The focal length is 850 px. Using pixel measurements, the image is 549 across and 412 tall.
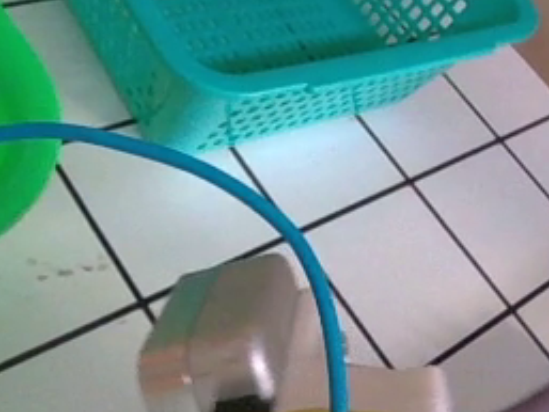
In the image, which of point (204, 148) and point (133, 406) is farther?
point (204, 148)

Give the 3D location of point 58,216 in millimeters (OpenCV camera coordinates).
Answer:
(-106, 5, 424)

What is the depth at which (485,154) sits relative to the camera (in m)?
0.577

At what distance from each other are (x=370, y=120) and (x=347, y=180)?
0.192 ft

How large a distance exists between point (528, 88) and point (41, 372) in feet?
1.410

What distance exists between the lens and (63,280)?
40.6cm

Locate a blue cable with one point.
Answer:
(171,156)

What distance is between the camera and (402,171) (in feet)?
1.757

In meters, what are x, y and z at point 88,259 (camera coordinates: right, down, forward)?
(-0.090, 0.025, 0.417)

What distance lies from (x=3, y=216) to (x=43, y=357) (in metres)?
0.100

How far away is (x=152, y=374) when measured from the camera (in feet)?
0.477

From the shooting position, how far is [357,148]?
0.531 meters

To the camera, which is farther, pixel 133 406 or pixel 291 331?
pixel 133 406

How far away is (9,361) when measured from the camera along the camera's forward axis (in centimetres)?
37.5

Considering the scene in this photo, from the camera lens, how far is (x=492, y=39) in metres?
0.469

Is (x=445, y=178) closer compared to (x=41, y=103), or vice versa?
(x=41, y=103)

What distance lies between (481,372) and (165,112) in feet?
0.732

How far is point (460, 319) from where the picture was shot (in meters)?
0.484
